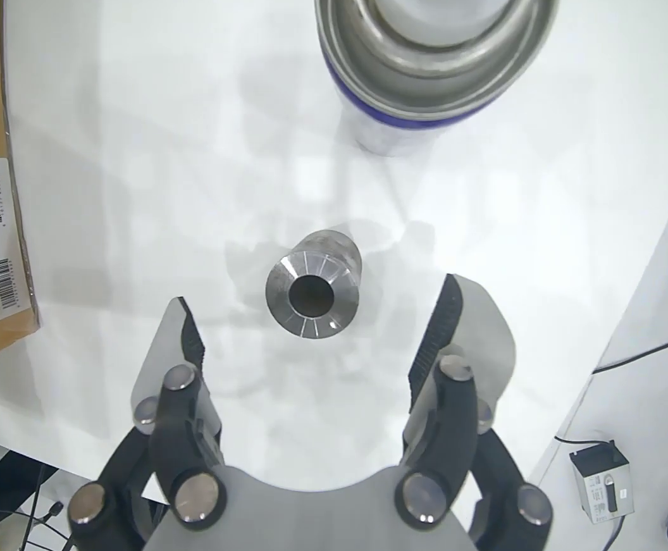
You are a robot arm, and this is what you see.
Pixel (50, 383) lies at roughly 22.9 centimetres from the camera.
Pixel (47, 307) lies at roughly 20.4 centimetres from the camera.
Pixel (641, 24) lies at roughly 11.3 centimetres from the camera.
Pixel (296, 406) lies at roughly 20.4 centimetres from the camera.
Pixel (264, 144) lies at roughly 15.1 centimetres from the camera.
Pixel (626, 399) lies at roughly 77.7 centimetres from the camera.
